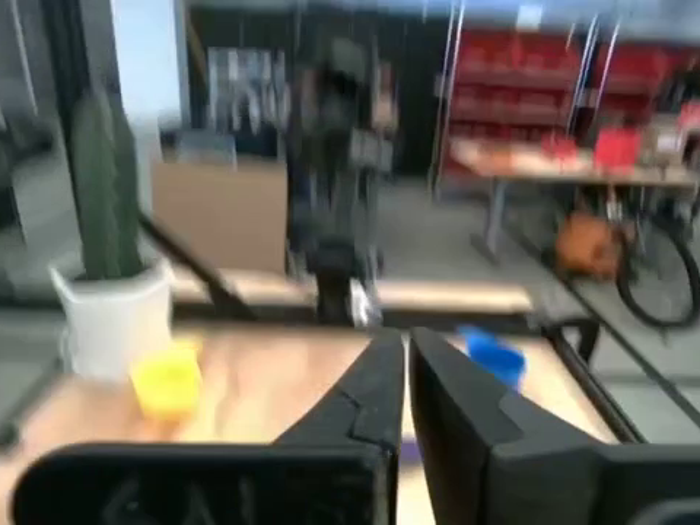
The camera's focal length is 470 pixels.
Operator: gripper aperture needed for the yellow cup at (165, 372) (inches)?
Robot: Something like 3.2 in.
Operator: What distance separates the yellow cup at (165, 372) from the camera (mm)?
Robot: 583 mm or so.
